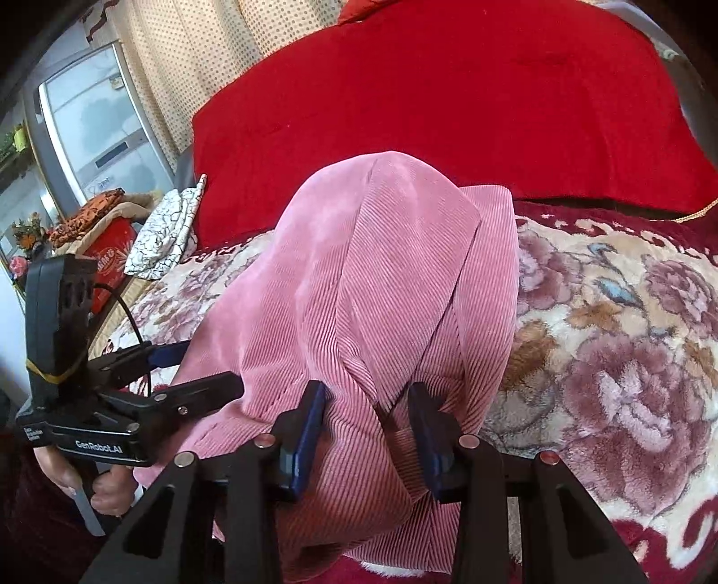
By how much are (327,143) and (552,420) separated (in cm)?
56.3

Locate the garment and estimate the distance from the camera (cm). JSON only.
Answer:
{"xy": [373, 279], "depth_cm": 13.8}

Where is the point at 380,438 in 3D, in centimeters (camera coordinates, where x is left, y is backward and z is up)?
(-0.6, -9.9, -4.8)

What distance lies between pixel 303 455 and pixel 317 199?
0.19 m

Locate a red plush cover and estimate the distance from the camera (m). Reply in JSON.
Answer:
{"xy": [449, 112], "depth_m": 0.353}

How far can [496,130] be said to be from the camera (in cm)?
32.5

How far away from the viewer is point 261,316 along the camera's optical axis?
0.17 metres

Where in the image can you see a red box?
(115, 252)

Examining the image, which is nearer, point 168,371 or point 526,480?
point 526,480

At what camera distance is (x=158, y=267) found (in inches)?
25.06

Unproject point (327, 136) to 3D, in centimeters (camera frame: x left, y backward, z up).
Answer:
(7.3, -46.6, 35.9)

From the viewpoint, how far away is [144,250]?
1.965ft

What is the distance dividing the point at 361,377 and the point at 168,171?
148.7cm

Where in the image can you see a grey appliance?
[94, 117]

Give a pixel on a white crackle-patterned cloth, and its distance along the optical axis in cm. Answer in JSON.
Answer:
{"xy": [171, 229], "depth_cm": 64.5}

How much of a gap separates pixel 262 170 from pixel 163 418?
0.61 meters

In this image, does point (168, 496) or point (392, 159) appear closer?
point (168, 496)

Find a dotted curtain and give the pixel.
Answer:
[189,59]

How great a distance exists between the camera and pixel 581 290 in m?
0.18

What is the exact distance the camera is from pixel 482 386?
11.0cm

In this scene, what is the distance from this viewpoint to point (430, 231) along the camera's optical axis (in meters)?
0.14

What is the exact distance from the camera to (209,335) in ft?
0.65

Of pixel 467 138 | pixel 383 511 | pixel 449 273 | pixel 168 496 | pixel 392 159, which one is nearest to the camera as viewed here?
pixel 168 496
